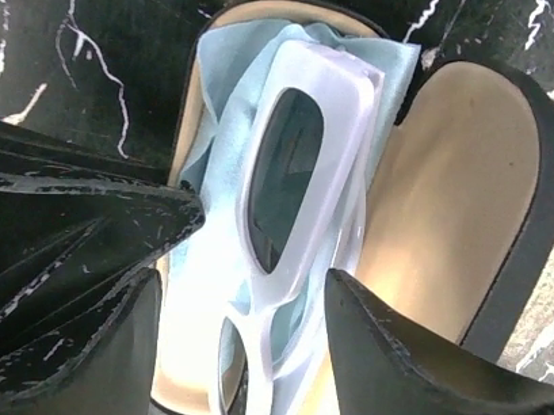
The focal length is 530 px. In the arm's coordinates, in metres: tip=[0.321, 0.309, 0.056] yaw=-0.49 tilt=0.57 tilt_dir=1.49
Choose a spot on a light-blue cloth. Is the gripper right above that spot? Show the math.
Light-blue cloth: at (233, 53)
Going straight down, the gripper lands at: (244, 275)
Error right in the picture ≈ -0.005 m
Error up in the picture ≈ 0.060 m
Picture right, in the arm's axes = (cos(yaw), sin(yaw)) = (cos(-0.49), sin(-0.49)) = (0.882, -0.471)
Picture up, in the arm's axes = (-sin(yaw), cos(yaw)) = (0.471, 0.882)
Move = error right * picture right + error up * picture up = -0.005 * (0.882, -0.471) + 0.060 * (0.471, 0.882) = (0.024, 0.055) m
Goal = tip + move = (0.321, 0.309) + (0.024, 0.055) = (0.345, 0.364) m
Distance to move = sqrt(0.024^2 + 0.055^2) = 0.060 m
Lined up (within 0.02 m)? 0.060 >= 0.02, so no
